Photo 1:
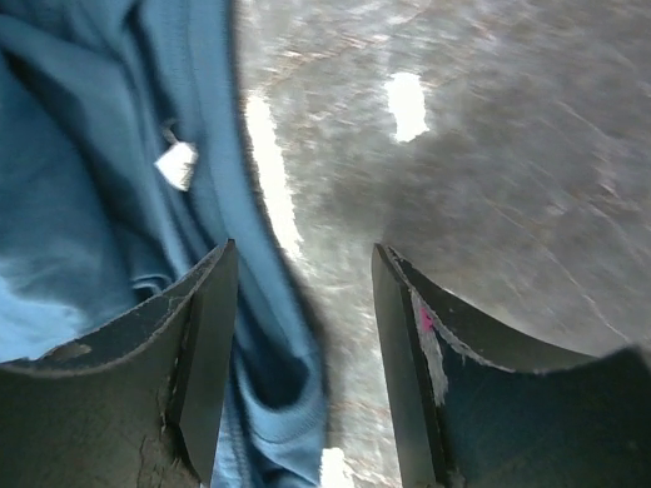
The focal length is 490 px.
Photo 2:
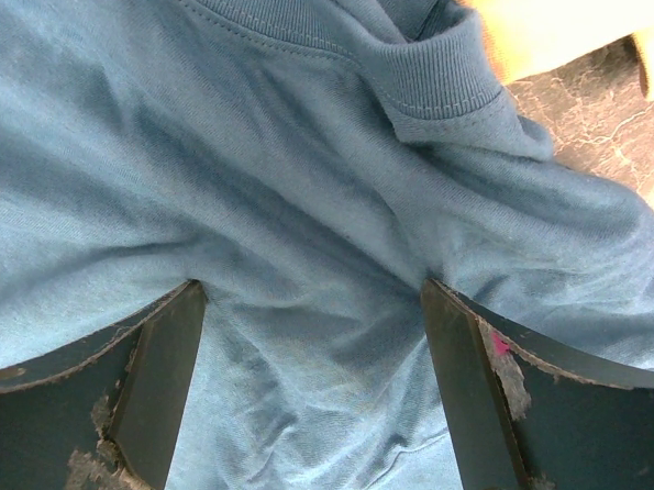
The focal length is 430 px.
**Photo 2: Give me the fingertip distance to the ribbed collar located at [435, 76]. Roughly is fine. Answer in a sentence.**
From the fingertips, the distance to the ribbed collar located at [435, 76] comes to 79 millimetres.

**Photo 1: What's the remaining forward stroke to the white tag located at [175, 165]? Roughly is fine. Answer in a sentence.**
Projected onto the approach axis, the distance from the fingertips to the white tag located at [175, 165] comes to 36 millimetres.

